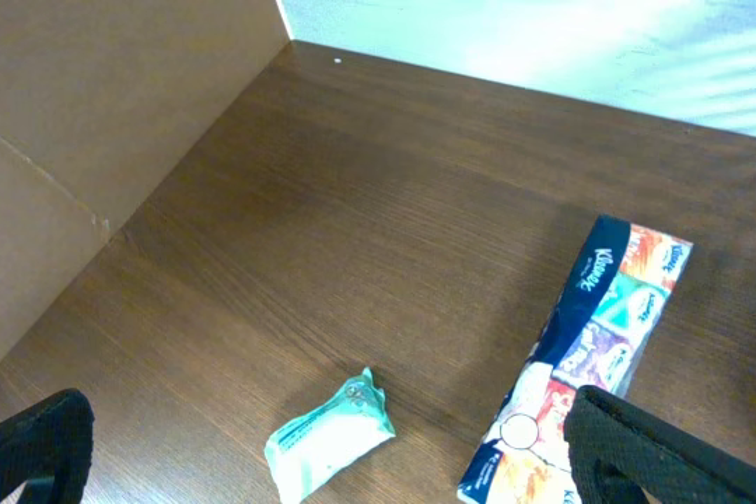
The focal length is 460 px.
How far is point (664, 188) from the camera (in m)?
0.458
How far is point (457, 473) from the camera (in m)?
0.373
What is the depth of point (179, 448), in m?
0.440
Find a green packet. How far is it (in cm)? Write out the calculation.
Pixel: (325, 438)
Endpoints: (273, 475), (384, 398)
Size in the image = √((384 − 273)² + (475 − 398)²) = 135 px
True size ≈ 11.3 cm
Depth = focal length × true size ÷ size in the image = 460 × 11.3 ÷ 135 = 38.5 cm
